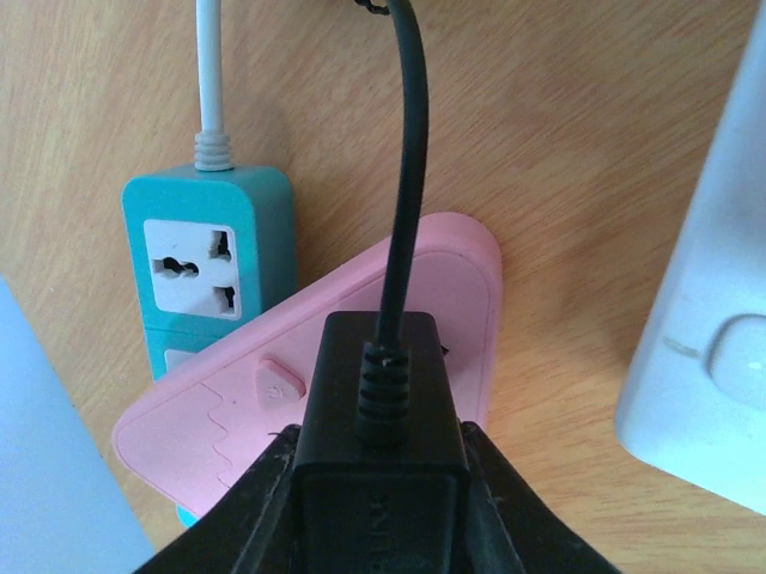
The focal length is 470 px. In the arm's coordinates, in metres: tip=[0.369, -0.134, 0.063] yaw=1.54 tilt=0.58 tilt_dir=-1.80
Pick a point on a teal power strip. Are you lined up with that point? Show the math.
Teal power strip: at (211, 233)
Going straight down, the gripper lands at: (448, 382)
Error right in the image ≈ -0.077 m
Error up in the image ≈ 0.030 m
Image right, in the arm's axes = (cos(yaw), sin(yaw)) = (cos(1.54), sin(1.54)) = (0.031, 1.000)
Image up, in the arm's axes = (-sin(yaw), cos(yaw)) = (-1.000, 0.031)
Move = error right · image right + error up · image up = -0.077 · (0.031, 1.000) + 0.030 · (-1.000, 0.031) = (-0.032, -0.076) m
New position = tip + move = (0.369, -0.134) + (-0.032, -0.076) = (0.337, -0.210) m
Length of the move = √((-0.032)² + (-0.076)²) = 0.082 m
Lined up (within 0.02 m)? 0.082 ≥ 0.02, so no
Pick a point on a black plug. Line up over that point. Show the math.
Black plug: at (378, 508)
Going straight down, the gripper lands at: (448, 382)
Error right in the image ≈ 0.013 m, after correcting for the viewing angle (in raw pixels, the point is left of the landing spot)
Error up in the image ≈ 0.008 m, after correcting for the viewing angle (in raw pixels, the point is below the landing spot)
Image right, in the arm's axes = (cos(yaw), sin(yaw)) = (cos(1.54), sin(1.54)) = (0.031, 1.000)
Image up, in the arm's axes = (-sin(yaw), cos(yaw)) = (-1.000, 0.031)
Move = error right · image right + error up · image up = 0.013 · (0.031, 1.000) + 0.008 · (-1.000, 0.031) = (-0.008, 0.013) m
New position = tip + move = (0.369, -0.134) + (-0.008, 0.013) = (0.361, -0.121) m
Length of the move = √((-0.008)² + 0.013²) = 0.015 m
Lined up to begin with (within 0.02 m)? 0.015 < 0.02, so yes
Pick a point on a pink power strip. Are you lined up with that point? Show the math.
Pink power strip: at (189, 437)
Going straight down, the gripper lands at: (448, 382)
Error right in the image ≈ -0.072 m
Error up in the image ≈ -0.030 m
Image right, in the arm's axes = (cos(yaw), sin(yaw)) = (cos(1.54), sin(1.54)) = (0.031, 1.000)
Image up, in the arm's axes = (-sin(yaw), cos(yaw)) = (-1.000, 0.031)
Move = error right · image right + error up · image up = -0.072 · (0.031, 1.000) + (-0.030) · (-1.000, 0.031) = (0.028, -0.073) m
New position = tip + move = (0.369, -0.134) + (0.028, -0.073) = (0.397, -0.207) m
Length of the move = √(0.028² + (-0.073)²) = 0.078 m
Lined up (within 0.02 m)? 0.078 ≥ 0.02, so no
